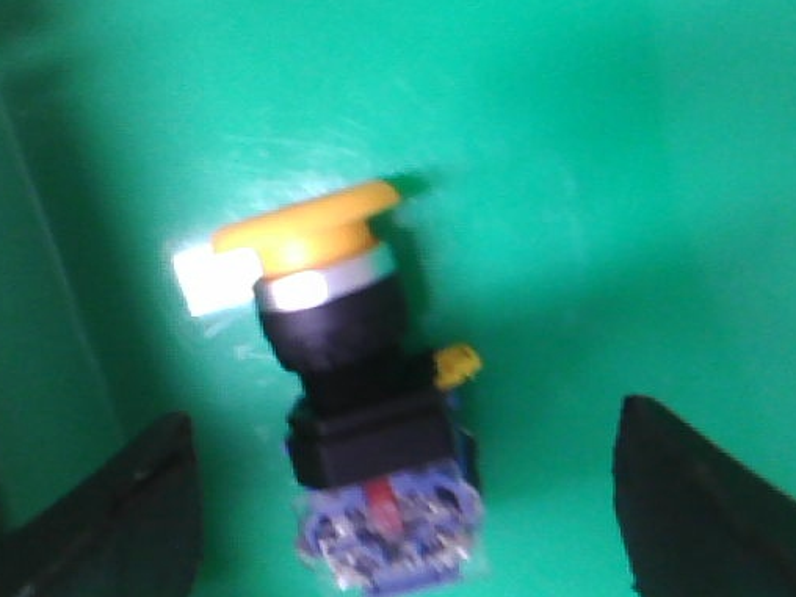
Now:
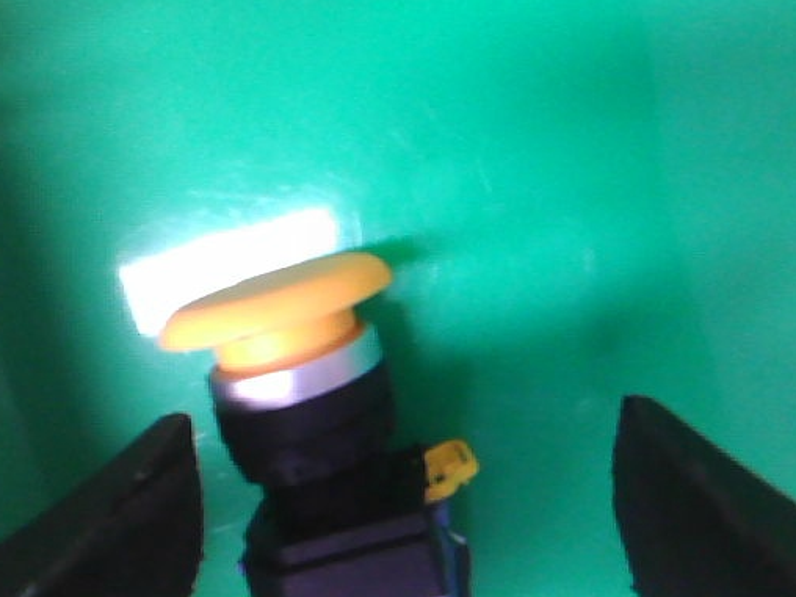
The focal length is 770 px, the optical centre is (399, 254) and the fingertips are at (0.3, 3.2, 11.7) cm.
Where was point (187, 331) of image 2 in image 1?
[232, 237]
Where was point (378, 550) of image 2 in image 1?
[397, 422]
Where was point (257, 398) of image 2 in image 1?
[292, 298]
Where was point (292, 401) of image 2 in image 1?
[320, 301]
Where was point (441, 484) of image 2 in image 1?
[448, 374]
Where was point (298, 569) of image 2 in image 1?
[331, 440]
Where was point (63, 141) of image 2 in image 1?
[116, 94]
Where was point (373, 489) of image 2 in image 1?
[391, 375]
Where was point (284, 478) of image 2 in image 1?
[317, 363]
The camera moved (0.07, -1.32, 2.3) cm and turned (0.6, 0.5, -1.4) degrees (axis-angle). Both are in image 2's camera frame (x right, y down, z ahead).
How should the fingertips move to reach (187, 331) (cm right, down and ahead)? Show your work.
Same point in image 1: (232, 237)
Lens distortion: small
Without the rotation = (232, 237) rotated by (-0.6, -0.5, 1.4) degrees = (225, 241)
Disparity in y = 241 - 331 = -90 px
Pixels from centre = 241 - 254 = -13 px
Depth = (focal length × move down - pixels from centre × move ahead) / disparity = (770 × (-1.32) - (-13) × 2.3) / (-90) = (-1016.4 - (-29.9)) / (-90) = -986.5 / (-90) = 11.0 cm
Right of the camera = (x - centre x) × depth / focal length = (187 - 399) × 11.0 / 770 = -3.0 cm
Down from the camera = (y - centre y) × depth / focal length = (331 - 254) × 11.0 / 770 = 1.1 cm
From the fingertips = (right, down, depth) - fingertips = (-3.0, 1.1, 11.0) - (0.3, 3.2, 11.7) = (-3.3, -2.1, -0.7) cm
If I closed now, would that point be between the fingertips? no
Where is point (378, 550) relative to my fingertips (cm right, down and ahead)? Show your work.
Same point in image 1: (397, 422)
Lens distortion: small
Without the rotation = (397, 422) rotated by (-0.6, -0.5, 1.4) degrees = (386, 430)
Disparity in y = 430 - 550 = -120 px
Pixels from centre = 430 - 254 = 176 px
Depth = (focal length × move down - pixels from centre × move ahead) / disparity = (770 × (-1.32) - 176 × 2.3) / (-120) = (-1016.4 - 404.8) / (-120) = -1421.2 / (-120) = 11.8 cm
Right of the camera = (x - centre x) × depth / focal length = (378 - 399) × 11.8 / 770 = -0.3 cm
Down from the camera = (y - centre y) × depth / focal length = (550 - 254) × 11.8 / 770 = 4.5 cm
From the fingertips = (right, down, depth) - fingertips = (-0.3, 4.5, 11.8) - (0.3, 3.2, 11.7) = (-0.6, 1.3, 0.1) cm
If I closed now, would that point be between the fingertips? maybe
